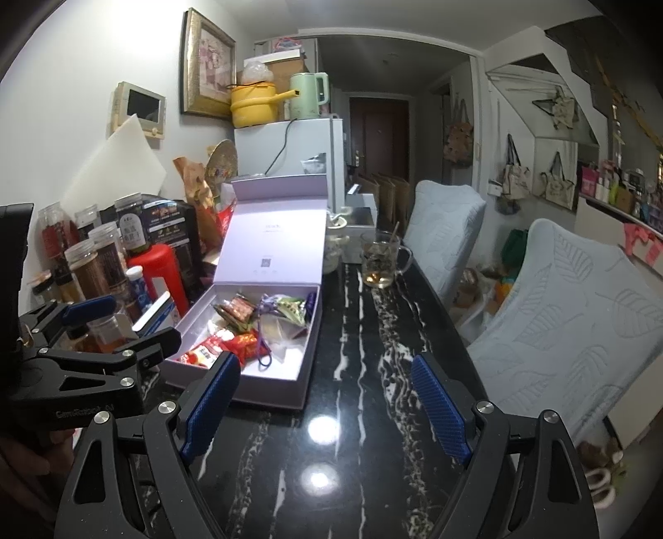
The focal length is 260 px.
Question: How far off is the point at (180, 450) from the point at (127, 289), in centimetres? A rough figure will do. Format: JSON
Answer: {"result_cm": 42}

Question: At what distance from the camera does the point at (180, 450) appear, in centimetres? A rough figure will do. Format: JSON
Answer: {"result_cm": 6}

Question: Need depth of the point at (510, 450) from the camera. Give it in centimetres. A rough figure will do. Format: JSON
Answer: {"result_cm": 6}

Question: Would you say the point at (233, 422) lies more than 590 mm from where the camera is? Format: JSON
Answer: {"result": false}

